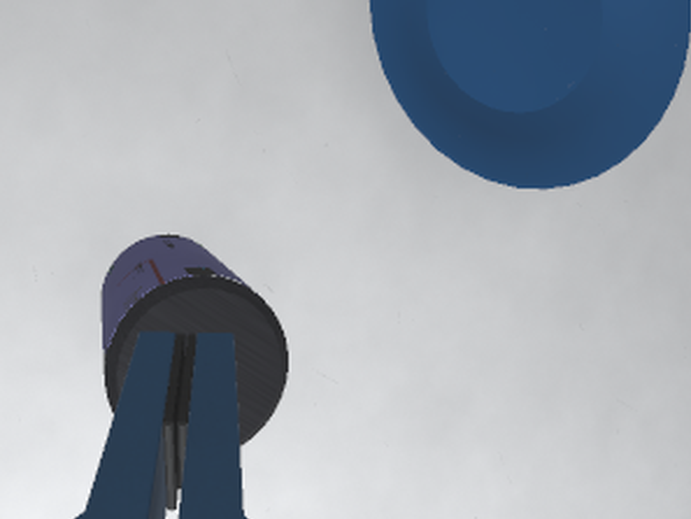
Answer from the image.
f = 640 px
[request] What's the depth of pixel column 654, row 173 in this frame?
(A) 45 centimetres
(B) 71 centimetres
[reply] (A) 45 centimetres
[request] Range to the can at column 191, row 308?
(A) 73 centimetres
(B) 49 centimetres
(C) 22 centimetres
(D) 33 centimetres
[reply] (C) 22 centimetres
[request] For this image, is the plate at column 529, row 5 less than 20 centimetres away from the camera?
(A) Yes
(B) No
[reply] (B) No
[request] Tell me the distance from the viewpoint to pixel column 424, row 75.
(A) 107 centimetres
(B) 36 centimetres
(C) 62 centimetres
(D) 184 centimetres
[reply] (B) 36 centimetres
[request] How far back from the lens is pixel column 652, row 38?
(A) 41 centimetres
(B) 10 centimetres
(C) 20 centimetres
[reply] (A) 41 centimetres
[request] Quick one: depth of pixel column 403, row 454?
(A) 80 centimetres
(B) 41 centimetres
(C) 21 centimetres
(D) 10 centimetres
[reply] (B) 41 centimetres
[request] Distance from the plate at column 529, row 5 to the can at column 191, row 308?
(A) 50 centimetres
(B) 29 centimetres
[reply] (B) 29 centimetres
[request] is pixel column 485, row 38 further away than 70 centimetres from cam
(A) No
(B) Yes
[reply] (A) No
